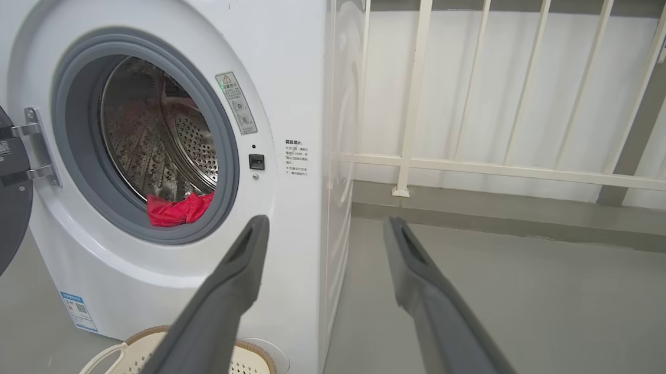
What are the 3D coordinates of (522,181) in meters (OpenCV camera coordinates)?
(0.885, -0.024, 1.394)

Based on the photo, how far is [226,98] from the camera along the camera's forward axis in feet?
1.27

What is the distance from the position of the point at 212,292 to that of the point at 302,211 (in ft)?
1.09

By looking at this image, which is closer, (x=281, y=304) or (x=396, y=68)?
(x=281, y=304)

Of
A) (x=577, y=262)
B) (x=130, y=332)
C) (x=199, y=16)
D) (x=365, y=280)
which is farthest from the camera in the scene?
(x=577, y=262)

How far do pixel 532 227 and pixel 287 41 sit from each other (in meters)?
1.24

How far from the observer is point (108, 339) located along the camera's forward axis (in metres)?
0.64

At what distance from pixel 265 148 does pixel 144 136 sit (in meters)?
0.56

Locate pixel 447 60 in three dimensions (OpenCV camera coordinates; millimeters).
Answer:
(471, -526, 1248)

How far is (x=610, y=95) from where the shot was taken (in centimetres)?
121.9

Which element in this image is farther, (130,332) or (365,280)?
(365,280)

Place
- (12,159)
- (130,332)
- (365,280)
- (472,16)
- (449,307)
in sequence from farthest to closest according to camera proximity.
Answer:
(472,16)
(365,280)
(130,332)
(12,159)
(449,307)

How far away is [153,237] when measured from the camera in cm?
50.1

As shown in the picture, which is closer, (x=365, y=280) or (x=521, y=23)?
(x=365, y=280)

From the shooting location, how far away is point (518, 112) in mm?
1179

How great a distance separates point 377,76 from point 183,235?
1.09 meters

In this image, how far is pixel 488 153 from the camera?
1.33m

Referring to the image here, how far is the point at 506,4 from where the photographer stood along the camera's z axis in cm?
114.8

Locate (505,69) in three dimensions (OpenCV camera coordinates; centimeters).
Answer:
(69.5, -47.4, 121.7)

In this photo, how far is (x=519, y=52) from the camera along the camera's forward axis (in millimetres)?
1187

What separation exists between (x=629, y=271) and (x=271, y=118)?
132.5cm

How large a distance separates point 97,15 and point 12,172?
301 millimetres

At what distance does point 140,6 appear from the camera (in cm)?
36.2
